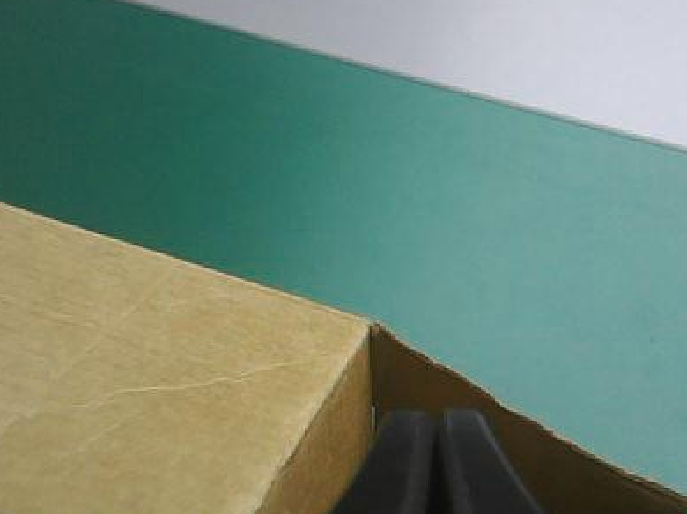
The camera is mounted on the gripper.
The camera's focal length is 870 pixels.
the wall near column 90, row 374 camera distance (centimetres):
22
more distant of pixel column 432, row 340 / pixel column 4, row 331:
pixel column 432, row 340
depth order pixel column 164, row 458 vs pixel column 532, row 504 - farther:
pixel column 164, row 458
